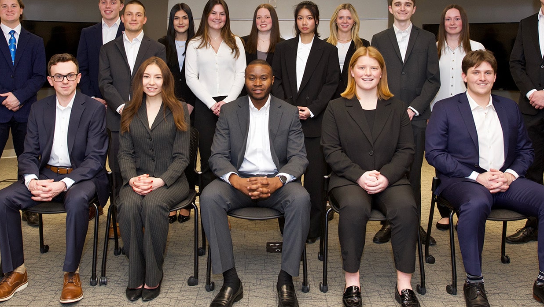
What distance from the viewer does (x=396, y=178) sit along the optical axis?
10.7 ft

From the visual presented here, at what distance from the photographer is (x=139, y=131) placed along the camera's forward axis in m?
3.49

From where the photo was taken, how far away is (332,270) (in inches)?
142

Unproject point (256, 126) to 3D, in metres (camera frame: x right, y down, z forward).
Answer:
(-0.10, -0.18, 3.52)

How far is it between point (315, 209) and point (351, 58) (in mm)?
1205

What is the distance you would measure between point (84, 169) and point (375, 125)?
195cm

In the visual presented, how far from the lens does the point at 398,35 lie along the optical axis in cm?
413

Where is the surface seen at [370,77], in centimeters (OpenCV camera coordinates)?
(65, -49, 336)

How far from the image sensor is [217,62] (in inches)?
170

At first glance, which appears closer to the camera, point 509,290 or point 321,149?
point 509,290

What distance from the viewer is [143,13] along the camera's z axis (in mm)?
4281

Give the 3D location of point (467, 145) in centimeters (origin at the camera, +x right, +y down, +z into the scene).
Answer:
(127, -5, 334)

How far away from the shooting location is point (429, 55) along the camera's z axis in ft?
13.3

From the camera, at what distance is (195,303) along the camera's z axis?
10.3 feet

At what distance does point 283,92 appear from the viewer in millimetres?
4128

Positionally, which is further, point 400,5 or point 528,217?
point 400,5

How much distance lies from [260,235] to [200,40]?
174cm

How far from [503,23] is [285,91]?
17.8ft

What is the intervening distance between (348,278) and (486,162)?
1192 millimetres

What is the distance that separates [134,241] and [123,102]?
1.34m

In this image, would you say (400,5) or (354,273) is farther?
(400,5)
